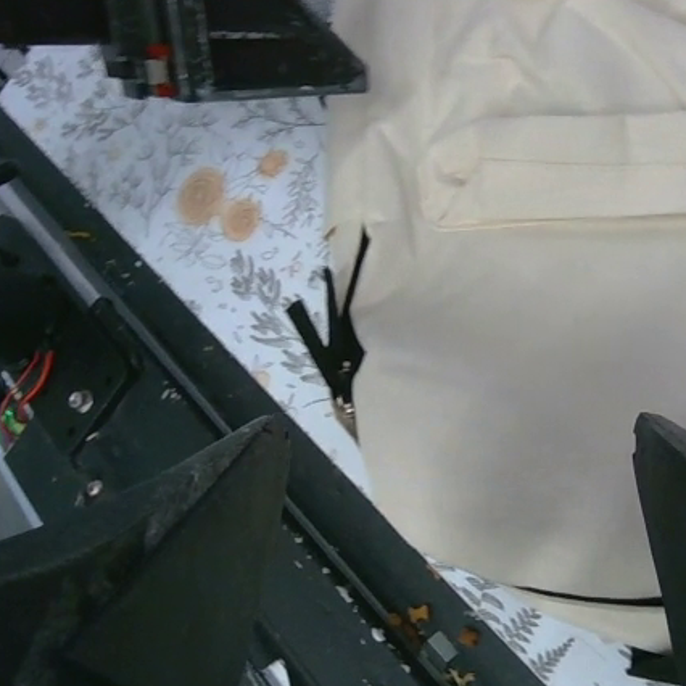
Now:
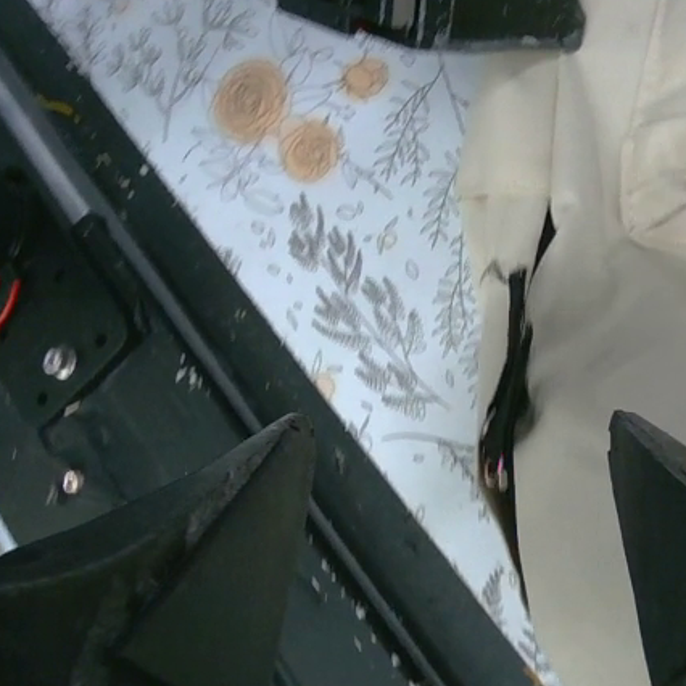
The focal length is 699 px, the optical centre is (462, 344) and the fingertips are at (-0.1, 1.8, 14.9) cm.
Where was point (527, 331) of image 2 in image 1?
[344, 308]
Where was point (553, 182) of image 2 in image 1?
[365, 207]
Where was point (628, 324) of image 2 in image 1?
[437, 289]
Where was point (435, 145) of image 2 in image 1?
[321, 196]
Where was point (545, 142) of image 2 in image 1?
[359, 181]
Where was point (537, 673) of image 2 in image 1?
[434, 567]
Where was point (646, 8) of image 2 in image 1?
[421, 76]
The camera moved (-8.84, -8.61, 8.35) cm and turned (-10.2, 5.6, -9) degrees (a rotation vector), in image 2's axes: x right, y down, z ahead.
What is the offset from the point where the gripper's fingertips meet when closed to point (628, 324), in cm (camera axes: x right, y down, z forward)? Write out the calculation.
In image 1: (437, 289)
Lens distortion: small
Without the rotation = (437, 289) rotated by (10.2, -5.6, 9) degrees = (386, 151)
Parallax in x = 386 - 628 = -242 px
Pixels from centre = 386 - 462 = -76 px
Depth = (focal length * move right - pixels from centre * move ahead) / parallax = (699 * (-8.84) - (-76) * 8.35) / (-242) = (-6179.16 - (-634.6)) / (-242) = -5544.56 / (-242) = 22.9 cm
Right of the camera = (x - centre x) * depth / focal length = (628 - 462) * 22.9 / 699 = 5.4 cm
Down from the camera = (y - centre y) * depth / focal length = (324 - 344) * 22.9 / 699 = -0.7 cm
Offset = (right, down, depth) - fingertips = (5.4, -0.7, 22.9) - (-0.1, 1.8, 14.9) = (5.5, -2.5, 8.0) cm
Between the fingers? no
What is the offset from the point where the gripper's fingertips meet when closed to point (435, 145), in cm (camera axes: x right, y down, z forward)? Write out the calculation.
In image 1: (321, 196)
Lens distortion: small
Without the rotation = (321, 196) rotated by (10.2, -5.6, 9) degrees = (275, 26)
Parallax in x = 275 - 435 = -160 px
Pixels from centre = 275 - 462 = -187 px
Depth = (focal length * move right - pixels from centre * move ahead) / parallax = (699 * (-8.84) - (-187) * 8.35) / (-160) = (-6179.16 - (-1561.45)) / (-160) = -4617.71 / (-160) = 28.9 cm
Right of the camera = (x - centre x) * depth / focal length = (435 - 462) * 28.9 / 699 = -1.1 cm
Down from the camera = (y - centre y) * depth / focal length = (145 - 344) * 28.9 / 699 = -8.2 cm
Offset = (right, down, depth) - fingertips = (-1.1, -8.2, 28.9) - (-0.1, 1.8, 14.9) = (-1.0, -10.0, 14.0) cm
Between the fingers? no
